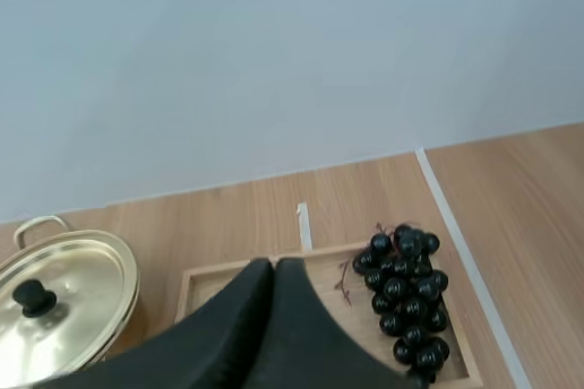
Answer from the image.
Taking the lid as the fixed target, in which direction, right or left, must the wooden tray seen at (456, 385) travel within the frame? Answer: left
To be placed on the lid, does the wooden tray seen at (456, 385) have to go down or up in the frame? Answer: up
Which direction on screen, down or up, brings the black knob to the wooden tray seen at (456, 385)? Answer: down
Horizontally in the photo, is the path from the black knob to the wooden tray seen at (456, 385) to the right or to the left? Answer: right
